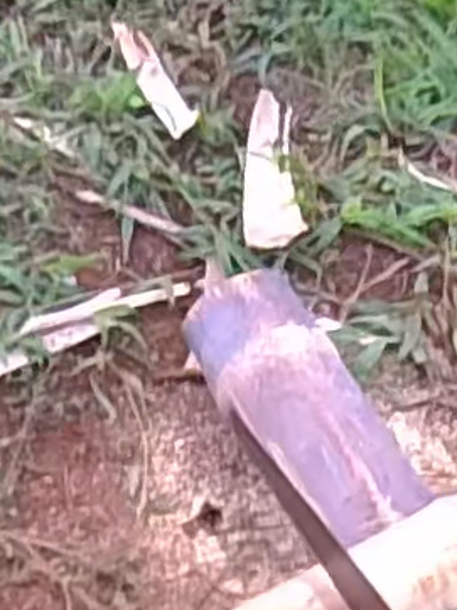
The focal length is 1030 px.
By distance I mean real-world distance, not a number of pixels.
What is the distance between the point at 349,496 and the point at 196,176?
0.519 metres

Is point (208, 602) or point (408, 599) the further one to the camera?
point (208, 602)

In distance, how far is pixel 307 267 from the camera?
42.00 inches

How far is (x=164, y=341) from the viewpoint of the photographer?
3.201ft

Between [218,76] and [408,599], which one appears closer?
[408,599]

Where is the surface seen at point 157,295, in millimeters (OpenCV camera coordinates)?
(-68, -9, 1011)

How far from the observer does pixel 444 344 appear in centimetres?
98.3

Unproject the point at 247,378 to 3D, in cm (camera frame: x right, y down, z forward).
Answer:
(1.4, 5.4, 76.1)

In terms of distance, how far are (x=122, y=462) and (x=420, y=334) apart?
0.313m

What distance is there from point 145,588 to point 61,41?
0.732m

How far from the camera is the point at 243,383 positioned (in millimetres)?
761

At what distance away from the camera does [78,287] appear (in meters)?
1.014

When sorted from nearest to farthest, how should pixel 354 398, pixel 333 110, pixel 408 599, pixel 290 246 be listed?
pixel 408 599, pixel 354 398, pixel 290 246, pixel 333 110

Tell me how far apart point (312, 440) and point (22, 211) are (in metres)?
0.481

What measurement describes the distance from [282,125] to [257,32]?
0.528 feet

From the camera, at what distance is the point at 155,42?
4.201 feet

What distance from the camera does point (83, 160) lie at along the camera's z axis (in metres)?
1.126

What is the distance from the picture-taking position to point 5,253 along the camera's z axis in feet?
3.370

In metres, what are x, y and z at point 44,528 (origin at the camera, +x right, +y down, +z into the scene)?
(-0.147, 0.180, 0.838)

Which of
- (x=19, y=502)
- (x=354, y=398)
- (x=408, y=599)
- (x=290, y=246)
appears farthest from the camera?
(x=290, y=246)

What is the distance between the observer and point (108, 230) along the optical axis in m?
1.073

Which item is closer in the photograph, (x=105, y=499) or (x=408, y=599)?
(x=408, y=599)

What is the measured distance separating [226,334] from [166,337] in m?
0.202
